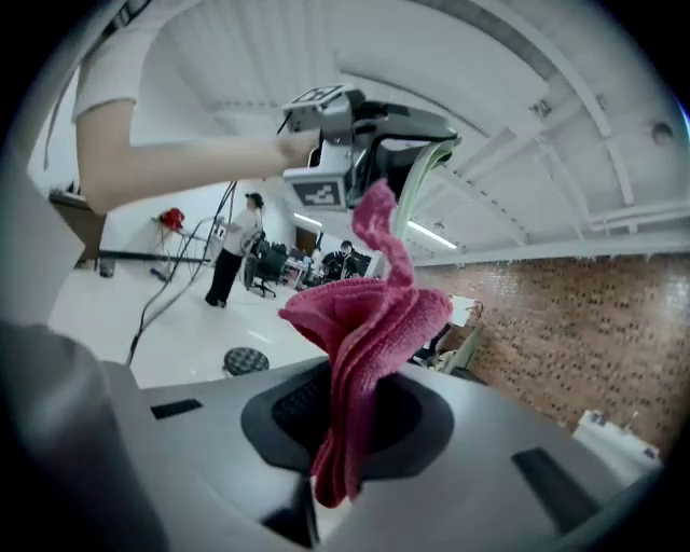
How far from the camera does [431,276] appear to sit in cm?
461.2

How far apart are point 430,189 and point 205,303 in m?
3.82

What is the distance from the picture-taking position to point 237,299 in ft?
8.11

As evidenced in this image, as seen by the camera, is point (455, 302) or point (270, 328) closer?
point (270, 328)

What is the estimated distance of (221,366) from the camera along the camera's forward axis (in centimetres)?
102.0

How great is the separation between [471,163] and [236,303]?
386.1cm

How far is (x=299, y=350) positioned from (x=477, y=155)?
124.63 inches

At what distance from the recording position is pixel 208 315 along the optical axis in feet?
5.21

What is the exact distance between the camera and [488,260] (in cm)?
262.4

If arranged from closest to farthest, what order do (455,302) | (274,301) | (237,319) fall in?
(237,319)
(455,302)
(274,301)

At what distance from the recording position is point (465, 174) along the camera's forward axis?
1.66 meters

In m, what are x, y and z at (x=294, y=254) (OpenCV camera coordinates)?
(-2.049, -0.750, 5.859)

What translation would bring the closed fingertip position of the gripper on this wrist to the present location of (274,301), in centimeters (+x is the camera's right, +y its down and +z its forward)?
(-158.4, 50.5, 311.5)

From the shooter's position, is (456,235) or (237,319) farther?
(456,235)

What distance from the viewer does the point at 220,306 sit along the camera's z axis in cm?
187.4

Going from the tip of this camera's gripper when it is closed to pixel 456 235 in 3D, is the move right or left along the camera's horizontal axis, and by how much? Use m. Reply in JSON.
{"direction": "right", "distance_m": 2.449}

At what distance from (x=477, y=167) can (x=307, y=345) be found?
3195mm

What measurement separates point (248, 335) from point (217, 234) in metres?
2.93

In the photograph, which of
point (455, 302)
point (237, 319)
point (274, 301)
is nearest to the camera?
point (237, 319)

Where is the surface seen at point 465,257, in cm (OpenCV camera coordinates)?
(275.5, -42.7, 338.1)

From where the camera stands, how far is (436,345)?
2.43 metres

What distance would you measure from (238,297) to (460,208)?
4191mm

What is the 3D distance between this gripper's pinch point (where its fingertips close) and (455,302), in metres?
3.21

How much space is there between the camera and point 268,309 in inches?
105.58

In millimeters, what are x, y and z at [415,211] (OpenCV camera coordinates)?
(1410, -1352, 3199)

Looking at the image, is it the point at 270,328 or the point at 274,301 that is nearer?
the point at 270,328
